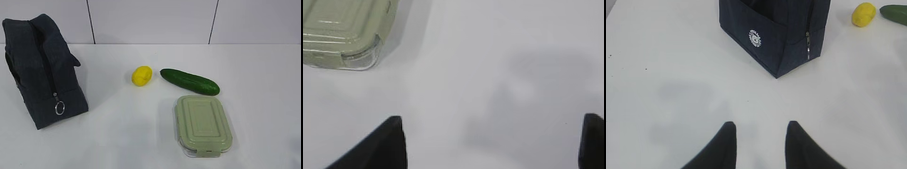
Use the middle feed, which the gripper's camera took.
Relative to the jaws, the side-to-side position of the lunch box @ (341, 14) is six inches left.
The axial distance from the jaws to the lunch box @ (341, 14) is eleven inches.
